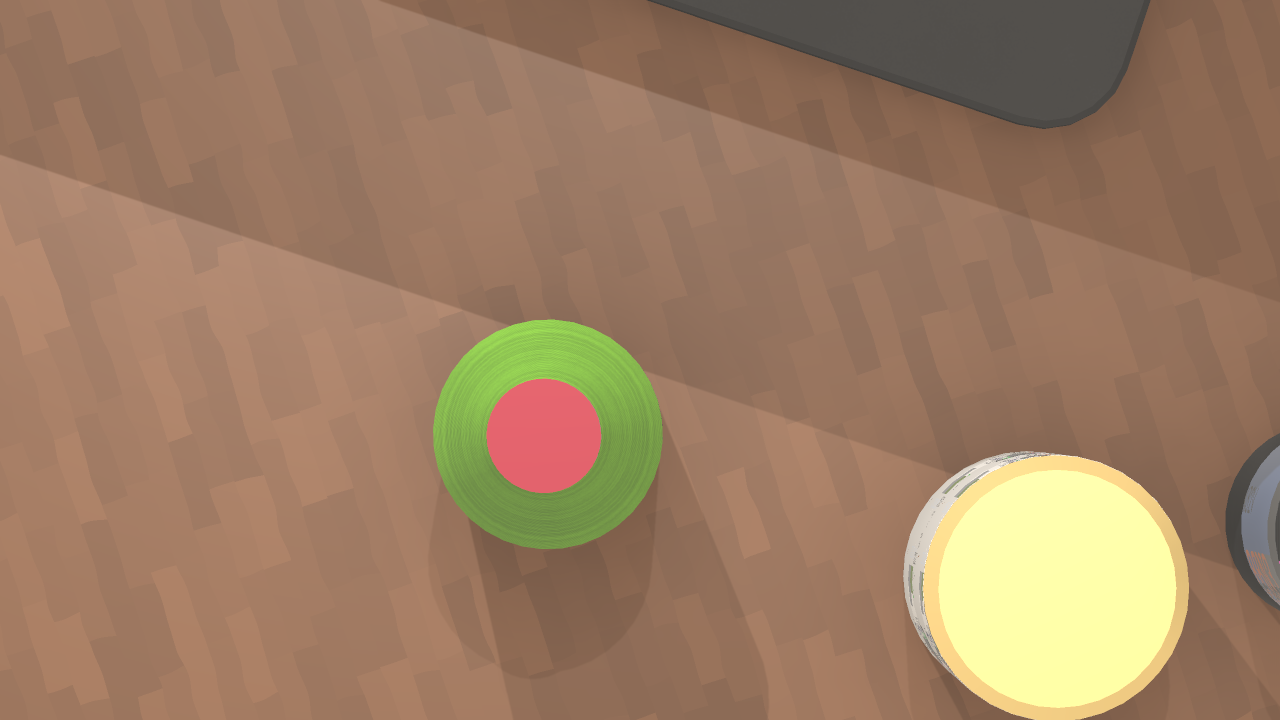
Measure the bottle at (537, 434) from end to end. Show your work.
Real size: about 6.2 cm
Edge pixels: (433, 434), (662, 434)
Size in pixels = 662 - 433 = 229 px
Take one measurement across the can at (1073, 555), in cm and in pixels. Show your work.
Real size: about 7.4 cm
Edge pixels: (954, 675), (1142, 487)
Size in pixels = sqrt((1142 - 954)^2 + (675 - 487)^2) = 266 px
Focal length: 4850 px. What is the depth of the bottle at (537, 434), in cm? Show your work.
Distance from the camera = focal length * real size / size in pixels = 4850 * 6.2 / 229 = 131.3 cm
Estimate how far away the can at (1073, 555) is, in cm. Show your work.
Distance from the camera = focal length * real size / size in pixels = 4850 * 7.4 / 266 = 134.9 cm
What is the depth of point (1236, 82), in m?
1.457
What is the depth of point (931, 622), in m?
1.348
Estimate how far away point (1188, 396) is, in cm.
145.6
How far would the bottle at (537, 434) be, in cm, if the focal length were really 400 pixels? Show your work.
Distance from the camera = focal length * real size / size in pixels = 400 * 6.2 / 229 = 10.8 cm
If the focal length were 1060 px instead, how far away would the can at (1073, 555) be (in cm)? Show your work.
Distance from the camera = focal length * real size / size in pixels = 1060 * 7.4 / 266 = 29.5 cm
